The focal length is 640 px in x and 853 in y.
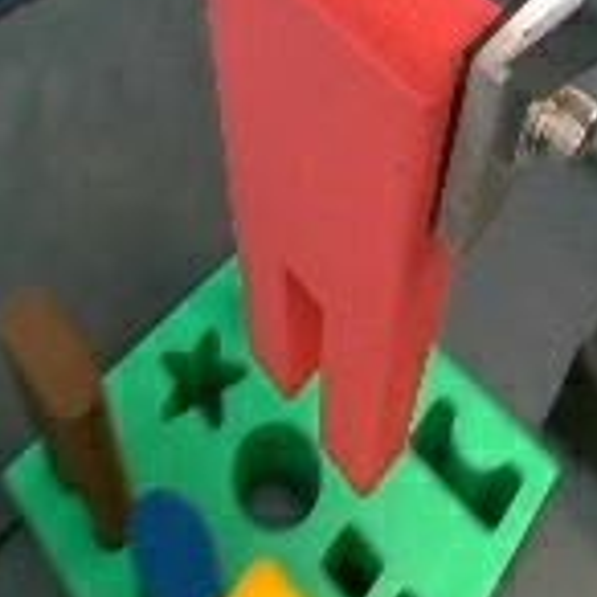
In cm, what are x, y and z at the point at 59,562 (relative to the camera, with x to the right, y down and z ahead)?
(-12.7, 10.4, 34.9)

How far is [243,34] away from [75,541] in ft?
0.919

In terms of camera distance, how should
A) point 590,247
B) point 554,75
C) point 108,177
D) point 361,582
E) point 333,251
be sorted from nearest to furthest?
point 554,75 < point 333,251 < point 361,582 < point 108,177 < point 590,247

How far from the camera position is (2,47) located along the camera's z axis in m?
0.396

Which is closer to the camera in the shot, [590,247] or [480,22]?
[480,22]

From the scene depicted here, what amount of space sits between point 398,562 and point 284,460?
0.309 ft

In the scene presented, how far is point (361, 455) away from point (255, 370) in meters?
0.217

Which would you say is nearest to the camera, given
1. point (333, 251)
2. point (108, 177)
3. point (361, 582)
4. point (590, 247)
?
point (333, 251)

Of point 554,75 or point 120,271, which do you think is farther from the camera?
point 120,271

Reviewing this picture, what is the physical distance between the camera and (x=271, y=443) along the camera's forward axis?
0.409m

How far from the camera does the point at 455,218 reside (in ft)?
0.406

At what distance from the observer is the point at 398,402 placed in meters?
0.187

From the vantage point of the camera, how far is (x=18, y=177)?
0.402 m

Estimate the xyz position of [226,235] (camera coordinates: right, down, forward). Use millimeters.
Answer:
(-54, -36, 485)

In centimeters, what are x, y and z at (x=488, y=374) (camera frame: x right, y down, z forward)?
(14.0, 4.1, 47.6)

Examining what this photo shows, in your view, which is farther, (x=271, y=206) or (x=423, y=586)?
(x=423, y=586)

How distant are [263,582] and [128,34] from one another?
311 mm

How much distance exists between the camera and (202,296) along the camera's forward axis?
1.437 feet

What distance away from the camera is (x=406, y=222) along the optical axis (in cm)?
12.6

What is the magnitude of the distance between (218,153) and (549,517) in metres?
0.299

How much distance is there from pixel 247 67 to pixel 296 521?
31.0 cm

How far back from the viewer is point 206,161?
47.5cm

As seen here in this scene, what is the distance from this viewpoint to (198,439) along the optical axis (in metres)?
0.387
